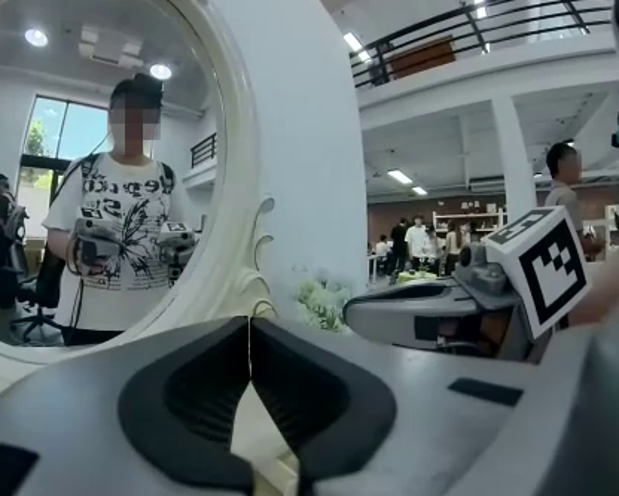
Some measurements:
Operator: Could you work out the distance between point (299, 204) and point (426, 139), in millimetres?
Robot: 3523 mm
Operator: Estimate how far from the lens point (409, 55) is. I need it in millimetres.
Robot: 2461 mm
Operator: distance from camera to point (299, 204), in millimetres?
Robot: 499 mm
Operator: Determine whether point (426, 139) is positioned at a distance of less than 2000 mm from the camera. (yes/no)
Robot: no
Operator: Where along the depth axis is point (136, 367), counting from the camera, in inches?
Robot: 2.1 in
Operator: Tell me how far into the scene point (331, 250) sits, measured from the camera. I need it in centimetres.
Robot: 63.4 cm
